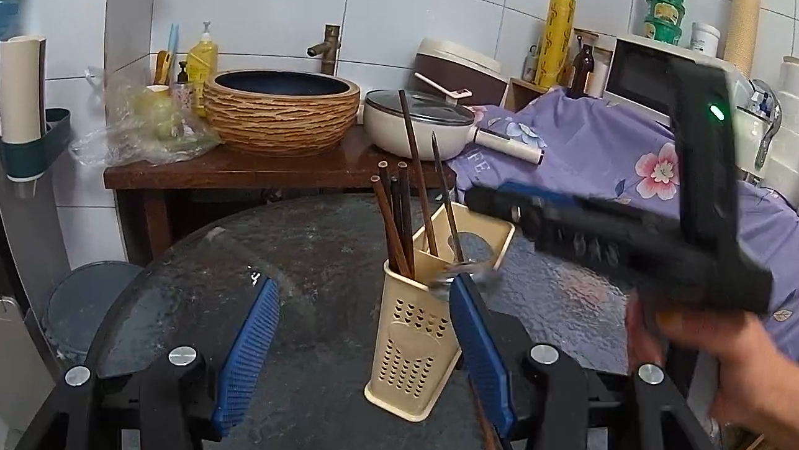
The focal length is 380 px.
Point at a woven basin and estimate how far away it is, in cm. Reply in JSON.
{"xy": [284, 113], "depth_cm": 75.7}
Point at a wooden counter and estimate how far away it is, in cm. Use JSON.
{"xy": [274, 172], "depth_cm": 76.7}
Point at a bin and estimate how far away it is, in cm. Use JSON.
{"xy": [88, 306], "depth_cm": 63.0}
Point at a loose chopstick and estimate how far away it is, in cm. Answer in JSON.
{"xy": [492, 449], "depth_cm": 26.9}
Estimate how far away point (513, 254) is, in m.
0.60
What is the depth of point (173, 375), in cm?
7.1
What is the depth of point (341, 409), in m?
0.30
